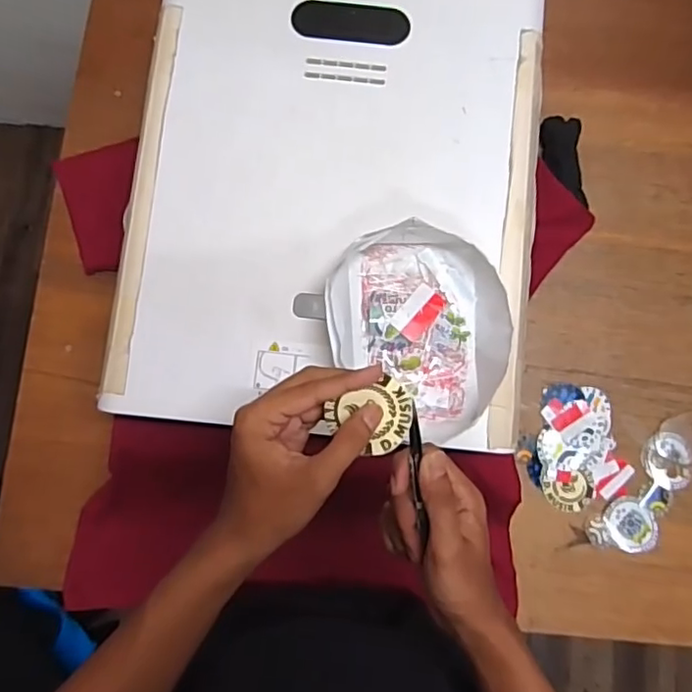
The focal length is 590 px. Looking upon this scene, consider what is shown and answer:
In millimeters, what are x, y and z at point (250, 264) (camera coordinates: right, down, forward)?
(-94, -81, 583)

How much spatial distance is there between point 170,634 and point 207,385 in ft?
0.756

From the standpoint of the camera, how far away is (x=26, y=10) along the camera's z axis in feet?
5.272

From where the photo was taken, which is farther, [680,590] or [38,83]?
[38,83]

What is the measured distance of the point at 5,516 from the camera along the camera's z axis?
0.697 m

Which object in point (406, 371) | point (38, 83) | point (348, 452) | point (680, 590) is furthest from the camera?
point (38, 83)

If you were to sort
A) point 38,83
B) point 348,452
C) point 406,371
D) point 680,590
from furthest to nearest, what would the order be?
1. point 38,83
2. point 680,590
3. point 406,371
4. point 348,452

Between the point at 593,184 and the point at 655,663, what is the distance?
1249mm

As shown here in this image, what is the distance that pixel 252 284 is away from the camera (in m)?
0.579

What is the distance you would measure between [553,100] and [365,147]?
34.8cm

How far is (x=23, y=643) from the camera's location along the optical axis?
802 mm

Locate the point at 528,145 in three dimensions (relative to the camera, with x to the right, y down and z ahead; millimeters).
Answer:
(186, -204, 595)

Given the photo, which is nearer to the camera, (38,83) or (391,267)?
(391,267)

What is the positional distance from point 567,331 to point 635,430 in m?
0.144

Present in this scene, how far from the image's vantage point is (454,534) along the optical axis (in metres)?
0.402

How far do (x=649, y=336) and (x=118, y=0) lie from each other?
2.745 feet

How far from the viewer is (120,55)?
0.789 meters

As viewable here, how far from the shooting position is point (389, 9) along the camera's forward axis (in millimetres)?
608

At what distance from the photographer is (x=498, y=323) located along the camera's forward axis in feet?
1.773

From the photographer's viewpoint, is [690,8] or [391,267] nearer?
[391,267]

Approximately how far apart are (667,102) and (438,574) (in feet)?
2.356

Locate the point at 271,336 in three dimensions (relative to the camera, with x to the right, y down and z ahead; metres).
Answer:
(-0.072, -0.010, 0.570)

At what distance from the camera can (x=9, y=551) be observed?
0.693 metres
